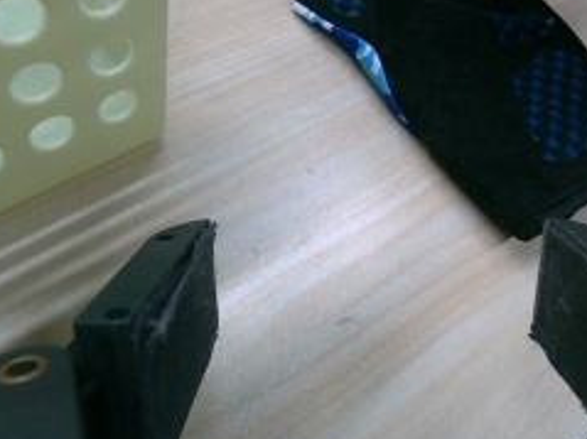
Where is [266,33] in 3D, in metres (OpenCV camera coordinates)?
(-0.008, -0.061, 0.175)

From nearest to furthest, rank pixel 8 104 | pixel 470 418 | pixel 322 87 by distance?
1. pixel 8 104
2. pixel 470 418
3. pixel 322 87

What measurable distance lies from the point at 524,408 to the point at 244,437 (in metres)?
0.07

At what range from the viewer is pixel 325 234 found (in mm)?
141

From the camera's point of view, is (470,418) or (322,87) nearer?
(470,418)

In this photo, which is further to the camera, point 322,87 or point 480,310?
point 322,87

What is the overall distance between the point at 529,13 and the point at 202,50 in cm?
11.9

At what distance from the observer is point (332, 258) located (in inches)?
5.43

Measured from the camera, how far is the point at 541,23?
0.18 meters

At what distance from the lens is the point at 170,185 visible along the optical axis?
0.462 ft

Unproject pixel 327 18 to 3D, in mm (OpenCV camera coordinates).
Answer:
(12, -67, 177)

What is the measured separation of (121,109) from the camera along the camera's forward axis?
125 mm

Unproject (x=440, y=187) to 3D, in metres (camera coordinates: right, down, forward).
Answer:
(0.044, -0.010, 0.156)

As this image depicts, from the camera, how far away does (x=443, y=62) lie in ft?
0.56

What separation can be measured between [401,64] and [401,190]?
44 millimetres

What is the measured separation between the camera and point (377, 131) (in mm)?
162

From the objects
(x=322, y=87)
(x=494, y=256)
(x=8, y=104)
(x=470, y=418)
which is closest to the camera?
(x=8, y=104)

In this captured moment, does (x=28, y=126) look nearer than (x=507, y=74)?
Yes

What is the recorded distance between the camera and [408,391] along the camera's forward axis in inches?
4.87

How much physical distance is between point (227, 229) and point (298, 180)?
0.03 metres

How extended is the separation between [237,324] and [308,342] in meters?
0.02

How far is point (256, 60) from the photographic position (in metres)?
0.17
